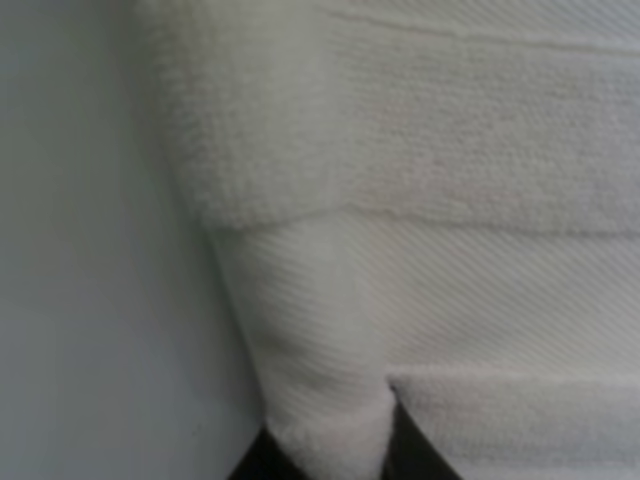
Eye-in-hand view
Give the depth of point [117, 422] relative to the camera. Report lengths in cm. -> 11.4 centimetres
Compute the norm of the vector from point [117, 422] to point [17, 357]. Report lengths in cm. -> 2.1 centimetres
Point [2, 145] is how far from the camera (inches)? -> 3.7 inches
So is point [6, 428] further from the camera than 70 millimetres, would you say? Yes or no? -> yes
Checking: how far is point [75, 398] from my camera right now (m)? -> 0.112 metres
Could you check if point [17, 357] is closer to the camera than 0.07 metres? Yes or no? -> no
